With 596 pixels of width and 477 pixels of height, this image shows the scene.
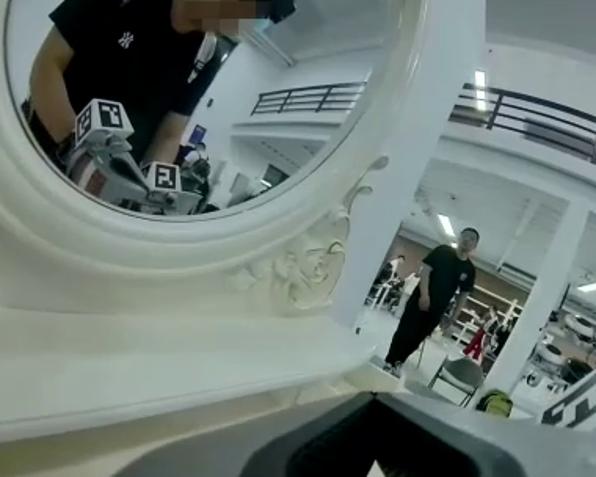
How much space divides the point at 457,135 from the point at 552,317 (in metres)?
2.135

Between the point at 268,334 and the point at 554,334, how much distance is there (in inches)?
103.65

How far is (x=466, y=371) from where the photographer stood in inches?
69.64

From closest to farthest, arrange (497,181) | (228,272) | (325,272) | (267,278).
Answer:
(228,272) → (267,278) → (325,272) → (497,181)

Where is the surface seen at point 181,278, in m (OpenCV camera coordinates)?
(-0.122, 0.038, 0.246)

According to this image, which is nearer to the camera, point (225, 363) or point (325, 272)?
point (225, 363)

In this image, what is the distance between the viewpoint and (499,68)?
210.2 centimetres

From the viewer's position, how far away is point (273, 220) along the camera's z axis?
0.296m

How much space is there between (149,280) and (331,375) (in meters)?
0.237

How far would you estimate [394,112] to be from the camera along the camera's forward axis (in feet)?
1.184

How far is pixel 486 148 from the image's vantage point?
1934 mm

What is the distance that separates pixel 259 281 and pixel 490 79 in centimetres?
371.4

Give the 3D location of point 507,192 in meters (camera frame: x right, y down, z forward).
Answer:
(2.306, -0.633, 2.026)

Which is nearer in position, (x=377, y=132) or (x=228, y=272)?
(x=228, y=272)

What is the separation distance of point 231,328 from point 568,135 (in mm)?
3417

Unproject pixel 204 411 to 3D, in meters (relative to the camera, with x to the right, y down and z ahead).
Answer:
(-0.123, 0.196, 0.242)

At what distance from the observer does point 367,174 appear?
0.384 m

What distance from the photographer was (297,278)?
0.361m

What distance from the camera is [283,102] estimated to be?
431.1cm

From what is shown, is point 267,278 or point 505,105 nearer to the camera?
point 267,278

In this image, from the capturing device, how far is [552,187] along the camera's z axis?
4.662ft

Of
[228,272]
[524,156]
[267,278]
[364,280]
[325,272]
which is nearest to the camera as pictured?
[228,272]

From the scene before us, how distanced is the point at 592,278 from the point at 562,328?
2.082m
